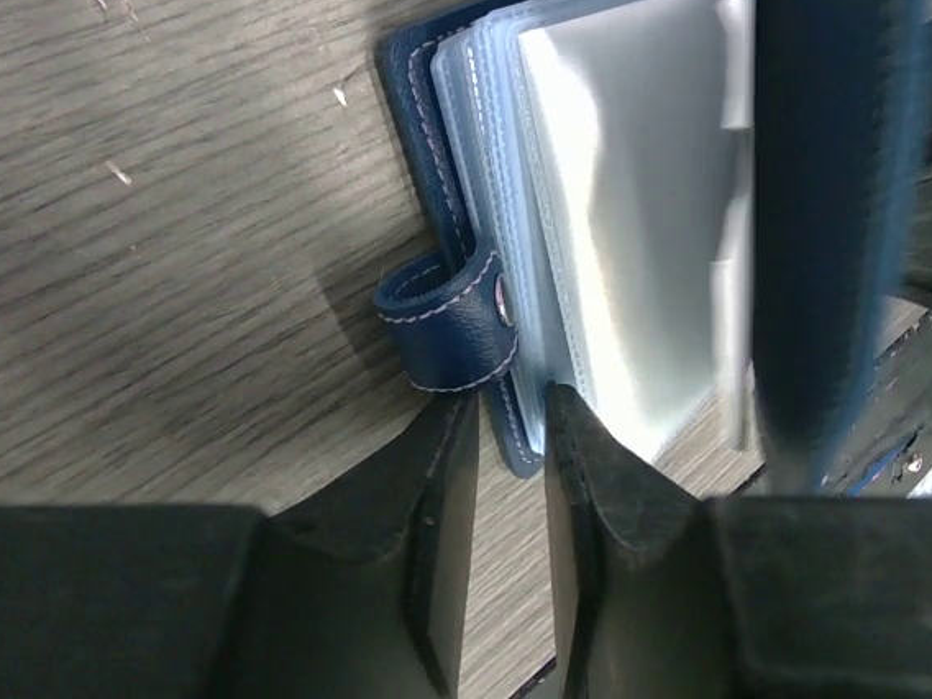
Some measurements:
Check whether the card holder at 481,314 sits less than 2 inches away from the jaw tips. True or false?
True
